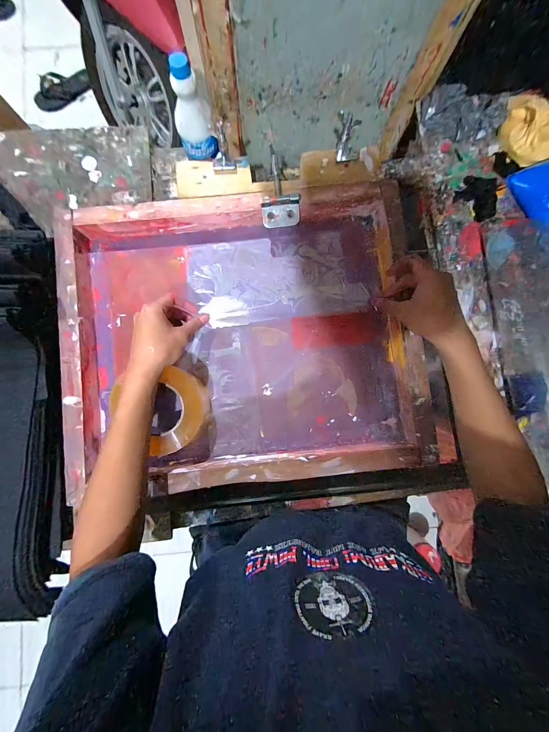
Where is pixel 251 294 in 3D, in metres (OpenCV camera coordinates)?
(-0.039, -0.122, 0.456)

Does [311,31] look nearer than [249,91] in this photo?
Yes

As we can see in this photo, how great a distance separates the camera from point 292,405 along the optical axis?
0.445 m

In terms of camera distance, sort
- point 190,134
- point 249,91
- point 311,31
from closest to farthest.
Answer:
point 311,31 < point 249,91 < point 190,134

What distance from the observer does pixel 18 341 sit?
374 mm

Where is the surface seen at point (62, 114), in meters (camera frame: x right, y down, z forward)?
(-0.858, -1.016, 1.079)

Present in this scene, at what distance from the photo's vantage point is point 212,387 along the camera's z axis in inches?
17.55

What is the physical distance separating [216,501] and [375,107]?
763mm

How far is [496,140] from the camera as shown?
48.6 cm

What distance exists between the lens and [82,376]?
402 mm

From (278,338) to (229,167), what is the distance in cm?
28.5

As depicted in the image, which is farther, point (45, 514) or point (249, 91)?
point (249, 91)

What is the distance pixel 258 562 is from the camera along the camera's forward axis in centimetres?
27.5

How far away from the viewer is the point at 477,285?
46.6cm

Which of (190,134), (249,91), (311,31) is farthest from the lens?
(190,134)

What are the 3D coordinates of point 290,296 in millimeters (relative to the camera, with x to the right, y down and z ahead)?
(28, -119, 456)

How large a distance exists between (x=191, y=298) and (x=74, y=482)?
12.79 inches

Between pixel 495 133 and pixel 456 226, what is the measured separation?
18.4cm

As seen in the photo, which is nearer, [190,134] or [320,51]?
[320,51]

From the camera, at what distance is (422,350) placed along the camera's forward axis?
41.1 centimetres

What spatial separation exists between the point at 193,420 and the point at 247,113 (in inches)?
21.77

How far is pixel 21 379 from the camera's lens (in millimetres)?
378

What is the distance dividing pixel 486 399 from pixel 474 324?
0.641 feet
